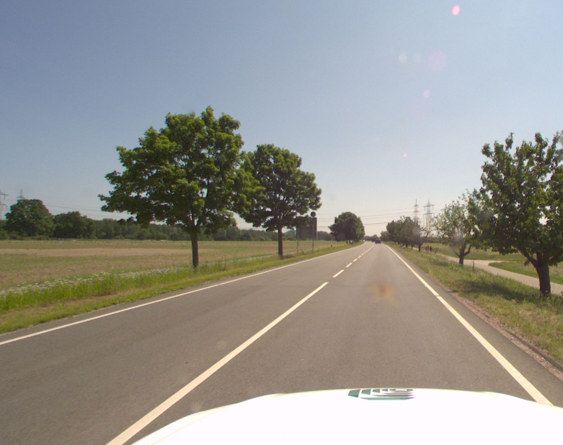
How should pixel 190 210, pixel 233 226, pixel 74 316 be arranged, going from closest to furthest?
pixel 74 316
pixel 190 210
pixel 233 226

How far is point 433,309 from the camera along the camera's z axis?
26.0 ft

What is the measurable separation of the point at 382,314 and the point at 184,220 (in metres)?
16.9

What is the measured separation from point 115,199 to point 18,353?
592 inches

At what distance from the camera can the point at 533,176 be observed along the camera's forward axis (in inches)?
471

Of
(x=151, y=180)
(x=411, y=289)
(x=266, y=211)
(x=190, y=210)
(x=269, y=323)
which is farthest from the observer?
(x=266, y=211)

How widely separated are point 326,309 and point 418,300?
241cm

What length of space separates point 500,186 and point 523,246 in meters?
2.24

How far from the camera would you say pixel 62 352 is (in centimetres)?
639

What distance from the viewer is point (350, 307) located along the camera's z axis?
8.79 m

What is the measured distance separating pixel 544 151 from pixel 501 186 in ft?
5.91

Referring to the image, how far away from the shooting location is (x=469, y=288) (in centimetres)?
1123

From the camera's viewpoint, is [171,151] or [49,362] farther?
[171,151]

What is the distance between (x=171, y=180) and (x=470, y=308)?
1673 cm

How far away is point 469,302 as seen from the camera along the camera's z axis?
8.68 m

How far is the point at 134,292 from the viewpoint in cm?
1358

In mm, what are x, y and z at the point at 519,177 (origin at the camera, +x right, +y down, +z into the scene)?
(7870, -1501, 11932)

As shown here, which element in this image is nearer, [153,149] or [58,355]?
[58,355]

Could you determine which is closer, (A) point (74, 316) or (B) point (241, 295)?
(A) point (74, 316)

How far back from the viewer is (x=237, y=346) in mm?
5949

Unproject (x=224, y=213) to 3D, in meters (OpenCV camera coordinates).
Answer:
(-3.16, -0.52, 25.55)

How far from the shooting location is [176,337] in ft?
22.1

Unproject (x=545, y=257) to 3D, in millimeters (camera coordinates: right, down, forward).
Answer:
(8512, 1114, 11365)
